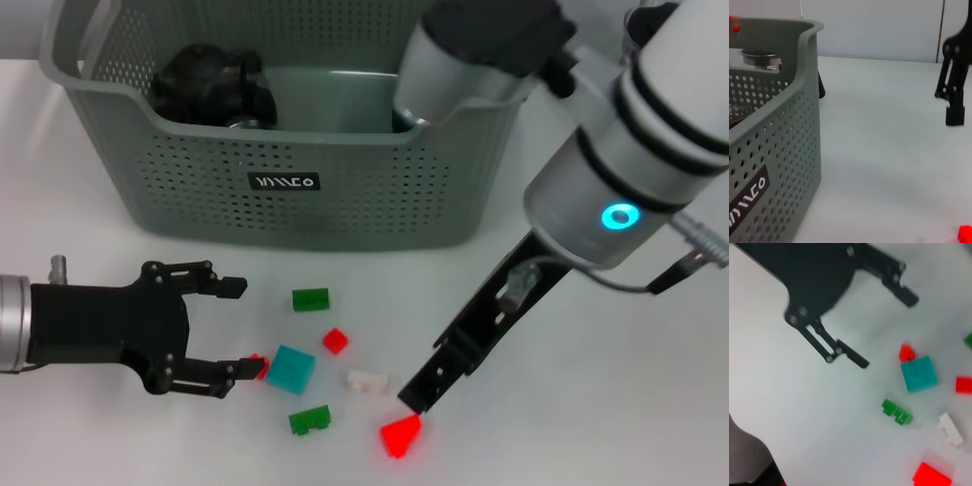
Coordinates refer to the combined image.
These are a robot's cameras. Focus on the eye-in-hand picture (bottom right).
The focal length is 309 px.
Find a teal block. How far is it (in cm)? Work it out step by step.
Position in the image: (919, 374)
Opposite edges: (904, 378), (934, 369)
Apparent size = √((934 − 904)² + (378 − 369)²) = 31 px
Physical size ≈ 3.2 cm
Depth = focal length × physical size / apparent size = 309 × 3.2 / 31 = 31.9 cm
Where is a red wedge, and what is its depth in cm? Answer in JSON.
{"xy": [932, 476], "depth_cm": 28.9}
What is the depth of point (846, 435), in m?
0.330
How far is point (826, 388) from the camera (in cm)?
35.0
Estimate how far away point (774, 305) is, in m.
0.398
